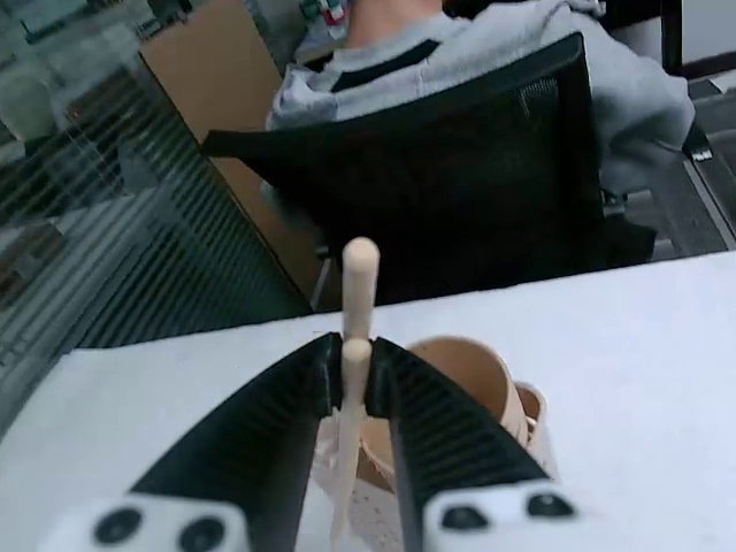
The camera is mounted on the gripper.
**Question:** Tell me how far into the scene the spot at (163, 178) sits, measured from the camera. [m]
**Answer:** 1.014 m

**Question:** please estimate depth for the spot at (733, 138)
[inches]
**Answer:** 59.1 in

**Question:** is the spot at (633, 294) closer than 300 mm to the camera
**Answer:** nope

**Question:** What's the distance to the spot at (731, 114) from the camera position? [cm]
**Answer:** 157.2 cm

